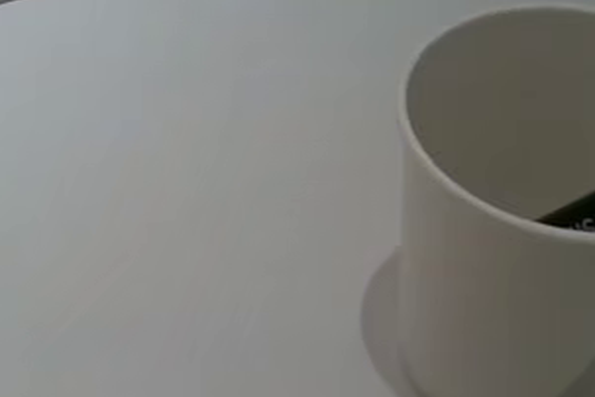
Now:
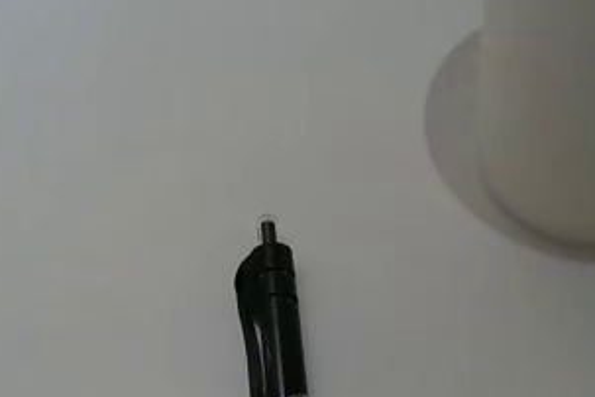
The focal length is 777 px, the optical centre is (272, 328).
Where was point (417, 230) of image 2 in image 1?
out of view
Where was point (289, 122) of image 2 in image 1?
[255, 316]
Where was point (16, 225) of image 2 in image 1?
[33, 391]
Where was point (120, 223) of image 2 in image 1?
[118, 392]
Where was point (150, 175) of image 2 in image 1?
[143, 355]
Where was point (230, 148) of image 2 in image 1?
[208, 335]
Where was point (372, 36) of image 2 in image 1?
[322, 249]
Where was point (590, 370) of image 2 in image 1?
out of view
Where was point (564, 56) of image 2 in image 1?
[450, 301]
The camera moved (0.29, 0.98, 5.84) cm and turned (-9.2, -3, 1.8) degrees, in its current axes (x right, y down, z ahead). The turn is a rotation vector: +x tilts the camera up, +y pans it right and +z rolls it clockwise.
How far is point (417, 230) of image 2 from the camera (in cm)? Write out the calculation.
Same point in image 1: out of view, so can't triangulate
Depth by eye ~ 21.0 cm
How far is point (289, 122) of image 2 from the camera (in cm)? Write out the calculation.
Same point in image 1: (255, 316)
Lens distortion: small
Corrected for the turn = (255, 316) rotated by (9.2, 3, -1.8) degrees = (293, 190)
Shift in y = 190 - 122 = 68 px
Pixels from centre = 190 - 328 = -138 px
Depth = (focal length * move down - pixels from centre * move ahead) / shift = (777 * 0.98 - (-138) * 5.84) / 68 = (761.46 - (-805.92)) / 68 = 1567.38 / 68 = 23.0 cm
